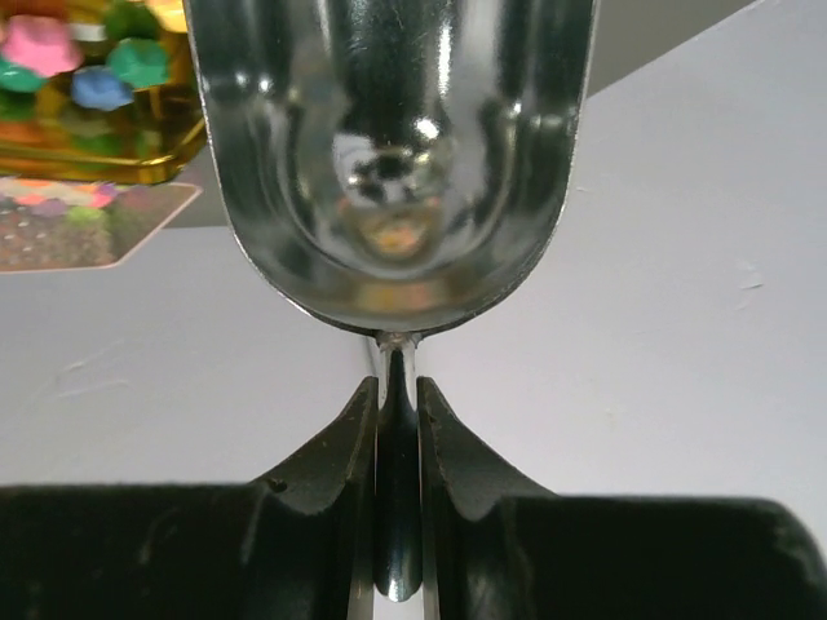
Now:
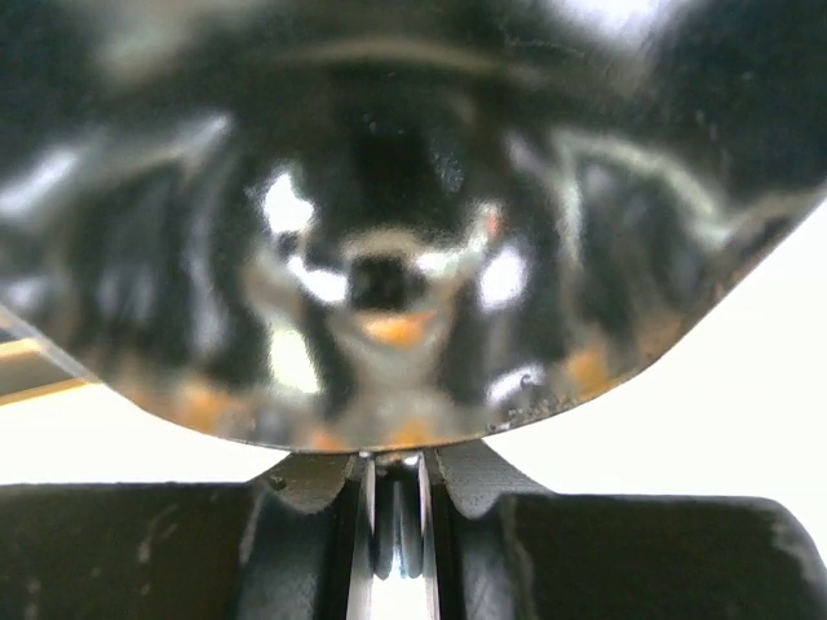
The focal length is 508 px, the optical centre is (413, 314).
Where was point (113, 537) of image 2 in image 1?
on the gripper
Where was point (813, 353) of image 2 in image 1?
out of view
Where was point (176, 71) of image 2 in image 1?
out of view
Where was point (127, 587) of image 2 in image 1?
on the gripper
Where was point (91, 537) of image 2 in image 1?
on the gripper
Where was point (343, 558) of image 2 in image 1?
on the gripper
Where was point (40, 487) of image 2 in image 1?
on the gripper
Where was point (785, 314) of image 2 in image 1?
out of view
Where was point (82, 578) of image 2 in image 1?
on the gripper
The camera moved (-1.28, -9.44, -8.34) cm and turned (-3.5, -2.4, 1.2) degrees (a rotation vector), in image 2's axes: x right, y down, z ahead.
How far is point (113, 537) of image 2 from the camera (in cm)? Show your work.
Match in image 1: it moves with the camera, so can't triangulate
Depth by eye ≈ 3.1 cm
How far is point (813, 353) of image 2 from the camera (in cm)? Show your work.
Match in image 1: out of view, so can't triangulate
Depth by eye ≈ 35.6 cm
